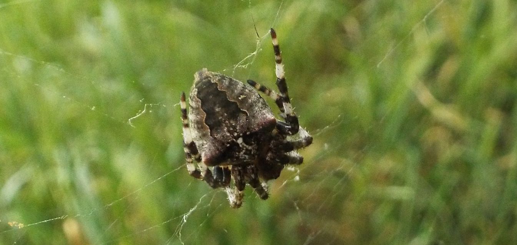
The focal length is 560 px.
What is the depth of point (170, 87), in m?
0.108
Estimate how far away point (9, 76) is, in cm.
10.1
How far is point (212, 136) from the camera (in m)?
0.076
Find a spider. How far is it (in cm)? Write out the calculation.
Position in the image: (240, 131)
Opposite edges: (240, 205), (271, 28)
Size in pixels = sqrt((271 - 240)**2 + (205 - 28)**2) = 180 px
Physical size ~ 2.5 cm
Depth = focal length * physical size / size in pixels = 560 * 2.5 / 180 = 7.8 cm
